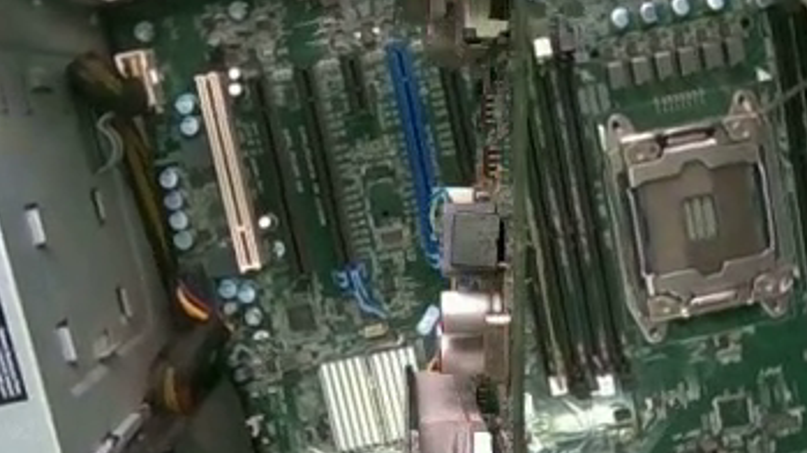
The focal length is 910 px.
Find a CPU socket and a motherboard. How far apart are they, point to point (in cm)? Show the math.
CPU socket: pixel (697, 204), depth ≈ 39.9 cm
Motherboard: pixel (717, 257), depth ≈ 40.1 cm
Gap across the image ≈ 2.5 cm
Depth gap = 40.1 − 39.9 = 0.2 cm
Total distance = √(gap across the image² + depth gap²) = √(2.5² + 0.2²) = 2.5 cm
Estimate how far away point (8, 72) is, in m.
0.288
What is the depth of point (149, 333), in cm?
36.8
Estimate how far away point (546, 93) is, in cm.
39.3
